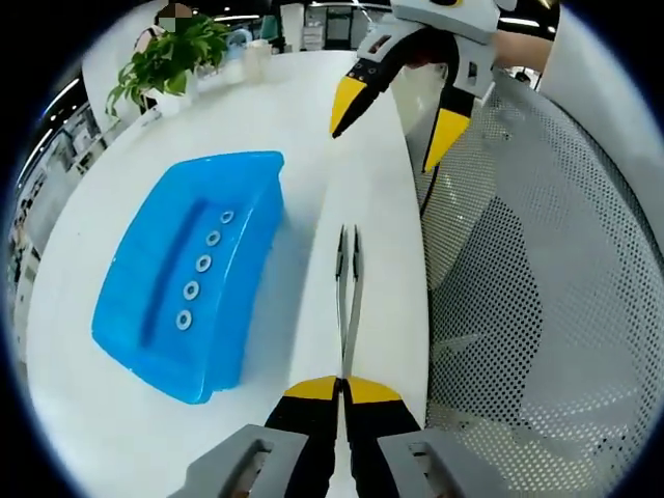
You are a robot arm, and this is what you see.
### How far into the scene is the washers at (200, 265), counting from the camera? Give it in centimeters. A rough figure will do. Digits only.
15

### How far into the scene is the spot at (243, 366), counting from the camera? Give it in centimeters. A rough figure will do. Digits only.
12

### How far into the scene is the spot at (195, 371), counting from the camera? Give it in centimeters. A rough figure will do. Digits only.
11

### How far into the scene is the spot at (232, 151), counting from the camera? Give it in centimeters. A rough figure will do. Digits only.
23

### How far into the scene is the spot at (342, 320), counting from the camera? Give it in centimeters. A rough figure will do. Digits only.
14

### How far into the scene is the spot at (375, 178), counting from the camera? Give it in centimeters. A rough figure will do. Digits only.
21

